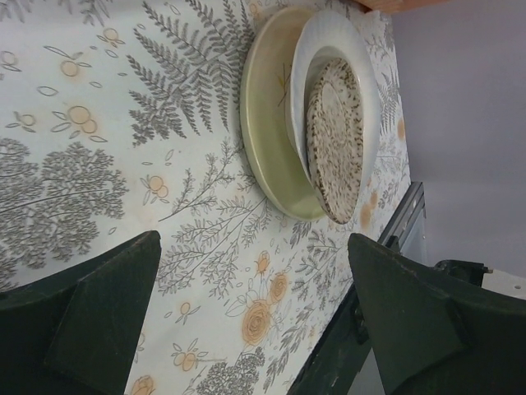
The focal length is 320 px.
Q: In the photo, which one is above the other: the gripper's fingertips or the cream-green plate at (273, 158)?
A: The cream-green plate at (273, 158) appears above the gripper's fingertips in the photo.
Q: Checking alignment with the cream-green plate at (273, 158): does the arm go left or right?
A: For the cream-green plate at (273, 158), it's right.
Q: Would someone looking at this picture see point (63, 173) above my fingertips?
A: Yes.
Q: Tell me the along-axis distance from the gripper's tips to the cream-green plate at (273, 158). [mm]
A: Approximately 134 millimeters.
